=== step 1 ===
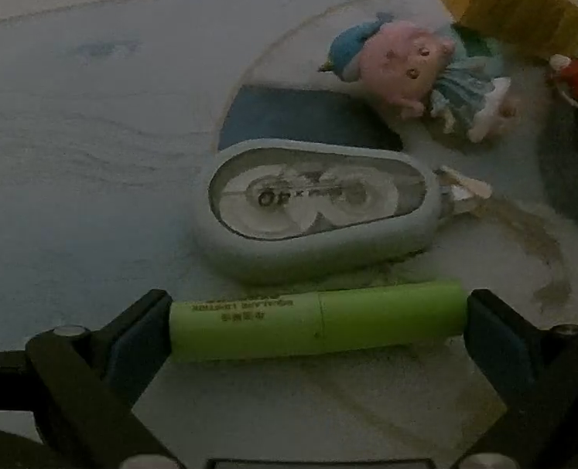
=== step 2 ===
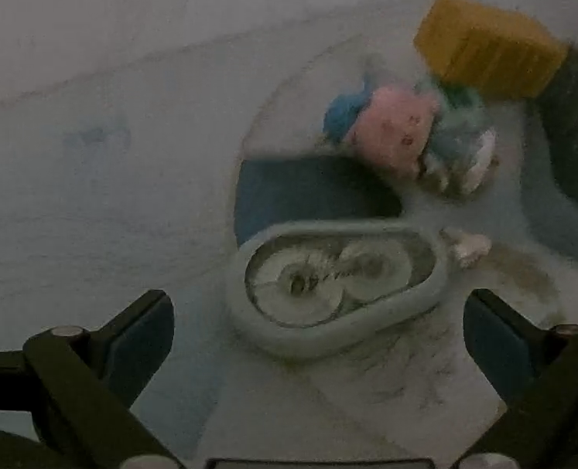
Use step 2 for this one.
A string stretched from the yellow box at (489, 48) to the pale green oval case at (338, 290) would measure 12 cm.
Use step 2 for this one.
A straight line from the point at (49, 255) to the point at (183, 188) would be 6 cm long.
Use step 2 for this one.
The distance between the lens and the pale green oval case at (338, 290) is 19 cm.
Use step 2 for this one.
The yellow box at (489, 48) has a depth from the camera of 22 cm.
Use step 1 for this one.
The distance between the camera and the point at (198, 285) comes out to 17 cm.
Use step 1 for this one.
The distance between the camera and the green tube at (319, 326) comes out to 14 cm.
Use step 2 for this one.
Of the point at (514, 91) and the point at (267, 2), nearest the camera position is the point at (514, 91).
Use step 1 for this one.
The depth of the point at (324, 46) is 24 cm.
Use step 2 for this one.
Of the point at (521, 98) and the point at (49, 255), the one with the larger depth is the point at (521, 98).
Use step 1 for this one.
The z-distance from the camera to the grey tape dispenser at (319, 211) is 17 cm.
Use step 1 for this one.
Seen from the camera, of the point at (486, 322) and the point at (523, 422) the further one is the point at (486, 322).
